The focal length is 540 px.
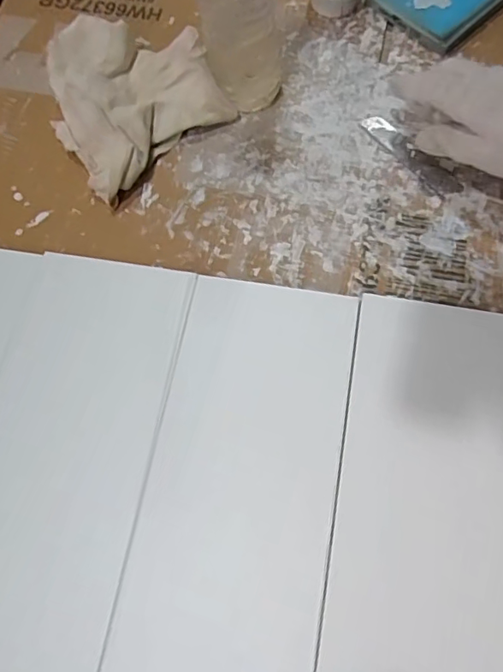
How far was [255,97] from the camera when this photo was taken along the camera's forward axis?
1.486 ft

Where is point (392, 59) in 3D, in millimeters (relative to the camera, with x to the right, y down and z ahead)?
(128, -252, 460)

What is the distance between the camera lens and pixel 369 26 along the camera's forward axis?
0.47 metres

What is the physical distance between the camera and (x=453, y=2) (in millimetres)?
451

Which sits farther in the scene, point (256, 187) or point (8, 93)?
point (8, 93)

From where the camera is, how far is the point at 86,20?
18.79 inches

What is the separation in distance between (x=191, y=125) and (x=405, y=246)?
20.4 cm

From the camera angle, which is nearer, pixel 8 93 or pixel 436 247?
pixel 436 247

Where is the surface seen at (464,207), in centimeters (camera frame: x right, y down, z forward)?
(16.9, -10.2, 41.1)

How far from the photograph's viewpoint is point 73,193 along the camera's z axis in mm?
446

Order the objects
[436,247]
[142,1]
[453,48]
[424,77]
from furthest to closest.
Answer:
1. [142,1]
2. [453,48]
3. [436,247]
4. [424,77]

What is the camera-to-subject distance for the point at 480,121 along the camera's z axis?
34.5 cm

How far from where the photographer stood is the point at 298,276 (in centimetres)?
40.9

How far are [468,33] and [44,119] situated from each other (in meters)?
0.39

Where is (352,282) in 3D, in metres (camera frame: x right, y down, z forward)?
(0.076, -0.041, 0.404)

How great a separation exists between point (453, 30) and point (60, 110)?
357 millimetres

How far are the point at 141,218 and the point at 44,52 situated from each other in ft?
0.66

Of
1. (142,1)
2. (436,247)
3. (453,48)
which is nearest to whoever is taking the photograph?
(436,247)

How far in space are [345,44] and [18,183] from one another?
1.032ft

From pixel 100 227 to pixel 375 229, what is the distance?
0.719 feet

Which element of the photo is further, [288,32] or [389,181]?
[288,32]

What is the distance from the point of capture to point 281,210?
0.43 meters

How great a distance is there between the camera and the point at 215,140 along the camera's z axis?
0.45m
